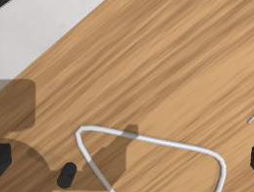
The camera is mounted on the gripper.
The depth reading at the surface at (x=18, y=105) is 13.1 inches.
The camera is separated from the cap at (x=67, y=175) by 12.5 inches.
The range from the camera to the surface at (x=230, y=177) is 13.5 inches.
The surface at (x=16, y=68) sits 12.7 inches from the camera.
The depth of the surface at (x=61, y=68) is 12.6 inches.
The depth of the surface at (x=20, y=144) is 13.5 inches.
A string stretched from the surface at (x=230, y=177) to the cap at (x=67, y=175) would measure 7.0 inches.
